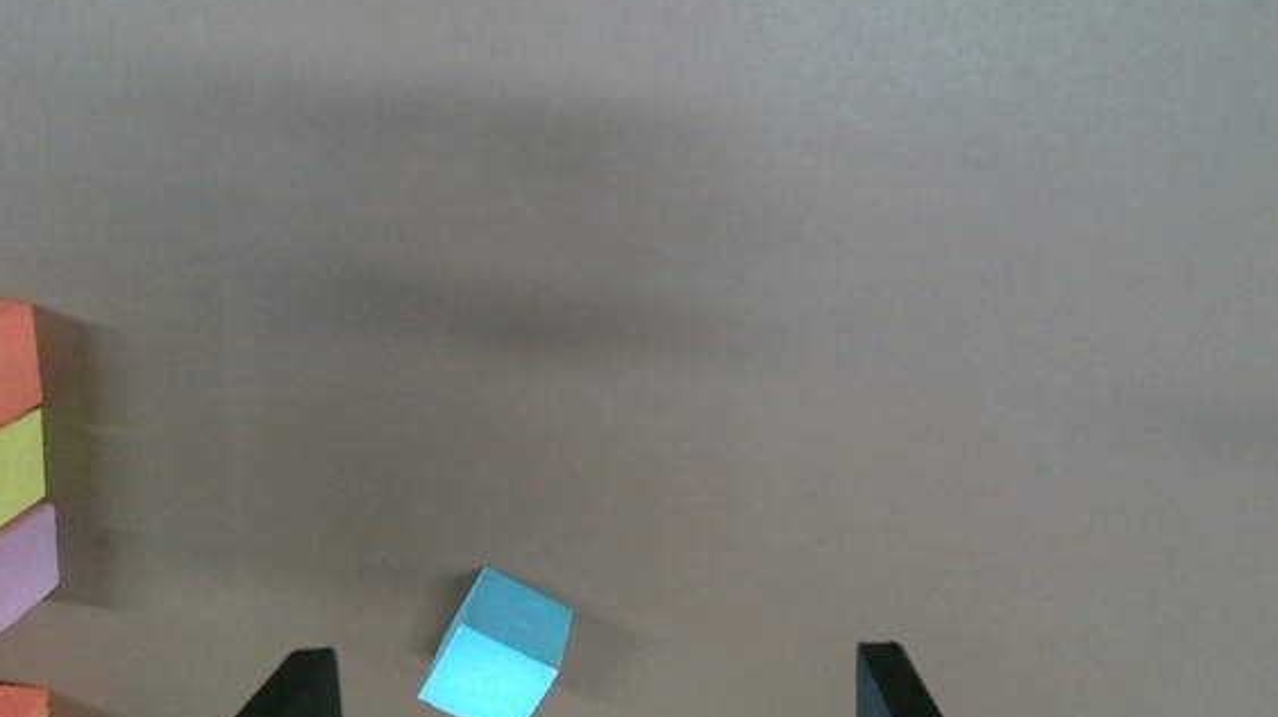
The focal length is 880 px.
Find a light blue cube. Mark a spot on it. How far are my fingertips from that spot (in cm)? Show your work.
Where the fingertips would meet: pixel (600, 656), depth ~ 16.4 cm
Light blue cube: pixel (500, 656), depth ~ 48.1 cm
Forward = object depth - fingertip depth = 48.1 - 16.4 = 31.7 cm
Right of the fingertips ~ -7.6 cm
Down from the fingertips ~ 11.6 cm
Straight-line distance = sqrt(forward**2 + right**2 + down**2) = sqrt(31.7**2 + (-7.6)**2 + 11.6**2) = 34.6 cm
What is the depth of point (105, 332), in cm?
49.8
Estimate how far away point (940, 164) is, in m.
0.441
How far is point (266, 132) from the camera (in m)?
0.457
